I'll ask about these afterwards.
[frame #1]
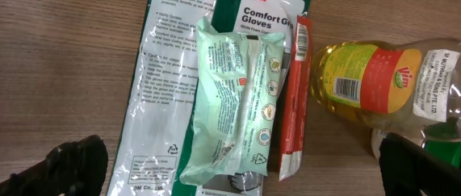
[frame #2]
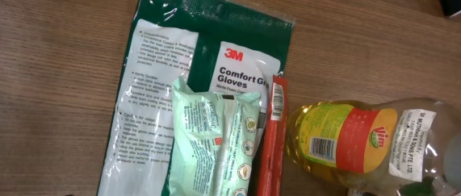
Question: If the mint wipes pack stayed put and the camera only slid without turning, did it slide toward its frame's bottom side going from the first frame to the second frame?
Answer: no

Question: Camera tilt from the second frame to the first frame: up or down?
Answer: down

